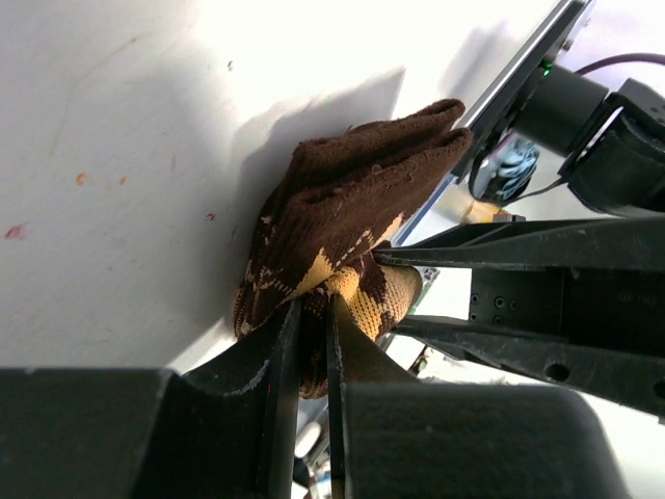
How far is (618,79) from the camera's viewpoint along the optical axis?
0.562 meters

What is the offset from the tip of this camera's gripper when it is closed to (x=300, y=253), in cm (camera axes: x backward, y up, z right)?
(3.7, 1.7, -0.2)

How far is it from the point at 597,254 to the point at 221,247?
139mm

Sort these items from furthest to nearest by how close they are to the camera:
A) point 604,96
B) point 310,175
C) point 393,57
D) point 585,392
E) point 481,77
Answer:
point 604,96 > point 481,77 > point 585,392 > point 393,57 > point 310,175

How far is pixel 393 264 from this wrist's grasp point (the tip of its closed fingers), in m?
0.042

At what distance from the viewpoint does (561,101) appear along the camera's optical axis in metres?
0.325

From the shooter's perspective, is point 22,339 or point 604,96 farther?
point 604,96

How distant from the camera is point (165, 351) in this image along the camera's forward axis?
12.1 centimetres

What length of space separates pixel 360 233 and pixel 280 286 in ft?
0.100

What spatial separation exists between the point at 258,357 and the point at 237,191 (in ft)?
0.134

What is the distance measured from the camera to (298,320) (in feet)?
0.428

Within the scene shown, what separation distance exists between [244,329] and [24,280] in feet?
0.248

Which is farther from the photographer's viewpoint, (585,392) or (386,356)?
(585,392)

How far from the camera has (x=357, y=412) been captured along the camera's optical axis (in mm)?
34

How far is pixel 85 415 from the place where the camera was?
0.105 feet

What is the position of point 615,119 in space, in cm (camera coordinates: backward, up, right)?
(-30.8, 10.2, 21.8)

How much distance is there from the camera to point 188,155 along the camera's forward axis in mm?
79

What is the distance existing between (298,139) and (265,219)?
0.93 inches

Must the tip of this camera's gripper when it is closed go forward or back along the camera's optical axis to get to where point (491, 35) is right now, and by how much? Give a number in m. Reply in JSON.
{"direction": "forward", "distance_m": 0.063}

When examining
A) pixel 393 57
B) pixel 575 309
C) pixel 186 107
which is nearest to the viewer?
pixel 186 107

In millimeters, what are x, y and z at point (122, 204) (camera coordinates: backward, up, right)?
(-73, 9, -38)

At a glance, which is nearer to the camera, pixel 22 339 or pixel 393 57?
pixel 22 339

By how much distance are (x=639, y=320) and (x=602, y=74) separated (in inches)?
22.28

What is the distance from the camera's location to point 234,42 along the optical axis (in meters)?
0.072

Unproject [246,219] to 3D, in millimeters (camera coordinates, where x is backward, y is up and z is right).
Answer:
(-114, 9, -24)

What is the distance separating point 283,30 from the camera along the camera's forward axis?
0.080 m

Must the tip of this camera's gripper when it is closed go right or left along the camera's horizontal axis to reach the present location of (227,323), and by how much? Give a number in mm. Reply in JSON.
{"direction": "left", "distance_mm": 32}
